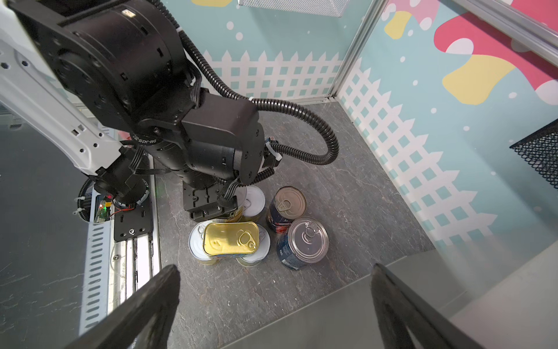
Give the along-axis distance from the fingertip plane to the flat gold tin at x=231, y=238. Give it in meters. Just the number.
0.207
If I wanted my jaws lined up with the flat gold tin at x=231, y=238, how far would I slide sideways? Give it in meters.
left by 0.076
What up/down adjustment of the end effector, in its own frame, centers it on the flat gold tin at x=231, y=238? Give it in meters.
down by 0.185
